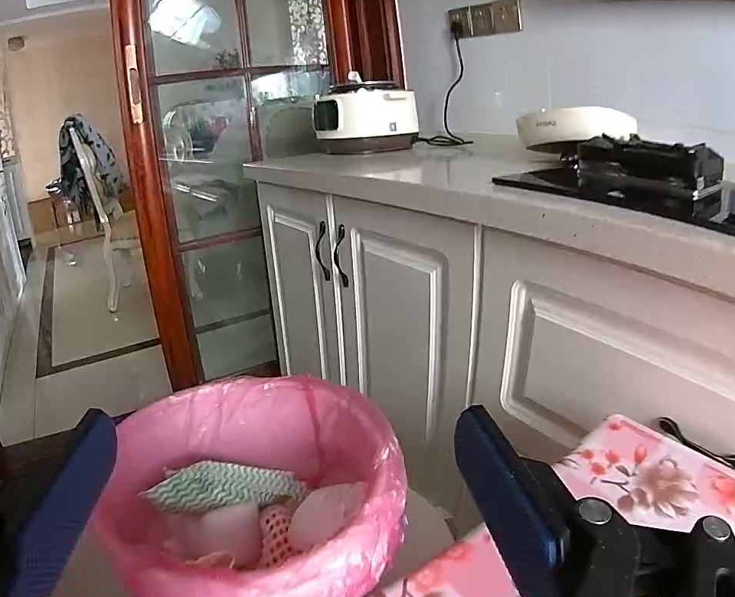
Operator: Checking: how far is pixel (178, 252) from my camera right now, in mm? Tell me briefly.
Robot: The distance between the lens and pixel (178, 252) is 1284 mm.
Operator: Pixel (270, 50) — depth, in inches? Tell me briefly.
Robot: Pixel (270, 50) is at a depth of 50.9 in.
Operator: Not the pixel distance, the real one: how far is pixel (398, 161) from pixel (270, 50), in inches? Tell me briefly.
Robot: The real-world distance between pixel (398, 161) and pixel (270, 50) is approximately 26.6 in.
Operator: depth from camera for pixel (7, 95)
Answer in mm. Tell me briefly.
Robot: The depth of pixel (7, 95) is 3587 mm.
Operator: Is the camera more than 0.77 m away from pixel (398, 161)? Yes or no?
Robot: Yes
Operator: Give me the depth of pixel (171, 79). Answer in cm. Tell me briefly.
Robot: The distance from the camera to pixel (171, 79) is 113.9 cm.
